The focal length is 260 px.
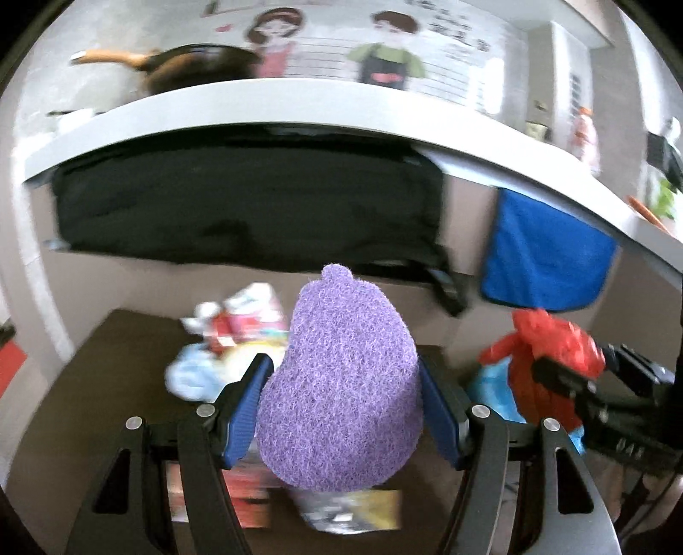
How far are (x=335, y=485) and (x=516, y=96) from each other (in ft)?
3.796

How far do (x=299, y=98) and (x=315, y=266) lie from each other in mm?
199

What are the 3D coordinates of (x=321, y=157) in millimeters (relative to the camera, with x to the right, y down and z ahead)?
(-24, -143, 261)

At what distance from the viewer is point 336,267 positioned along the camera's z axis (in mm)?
139

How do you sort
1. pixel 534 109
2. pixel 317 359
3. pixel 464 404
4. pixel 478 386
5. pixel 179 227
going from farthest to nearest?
1. pixel 534 109
2. pixel 478 386
3. pixel 179 227
4. pixel 317 359
5. pixel 464 404

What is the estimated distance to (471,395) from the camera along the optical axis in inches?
12.45

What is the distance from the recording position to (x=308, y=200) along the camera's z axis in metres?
0.278

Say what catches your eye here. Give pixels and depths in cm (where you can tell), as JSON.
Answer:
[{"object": "black cloth", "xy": [239, 205], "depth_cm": 26.9}, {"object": "purple pear-shaped sponge", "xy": [342, 384], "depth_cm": 9.5}, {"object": "red can", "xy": [222, 333], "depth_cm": 28.1}, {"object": "brown table", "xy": [86, 384]}]

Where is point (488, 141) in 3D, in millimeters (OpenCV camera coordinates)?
(165, -167, 231)

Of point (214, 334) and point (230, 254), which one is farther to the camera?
point (230, 254)

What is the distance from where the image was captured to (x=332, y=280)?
13.0 centimetres

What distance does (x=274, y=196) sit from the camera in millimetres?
271

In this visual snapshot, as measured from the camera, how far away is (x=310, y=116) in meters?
0.224

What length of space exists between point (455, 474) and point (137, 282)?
0.508 m

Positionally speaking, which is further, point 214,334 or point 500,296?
point 500,296

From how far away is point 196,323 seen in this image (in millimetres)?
330

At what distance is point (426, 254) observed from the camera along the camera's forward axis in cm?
29.1

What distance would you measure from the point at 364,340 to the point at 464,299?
25.4cm
